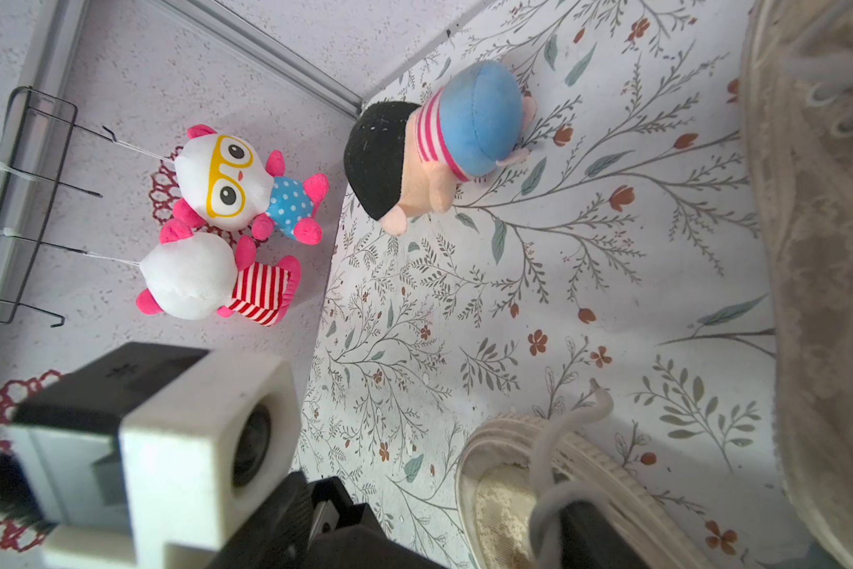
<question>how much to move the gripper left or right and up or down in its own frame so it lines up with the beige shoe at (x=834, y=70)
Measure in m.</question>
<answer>0.147 m to the right, then 0.101 m up</answer>
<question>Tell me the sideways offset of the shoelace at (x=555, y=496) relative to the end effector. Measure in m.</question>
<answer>0.032 m to the right</answer>
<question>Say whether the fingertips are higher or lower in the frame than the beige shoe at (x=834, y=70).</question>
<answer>lower</answer>
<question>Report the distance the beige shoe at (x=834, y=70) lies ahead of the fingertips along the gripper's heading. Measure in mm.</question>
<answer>85 mm</answer>
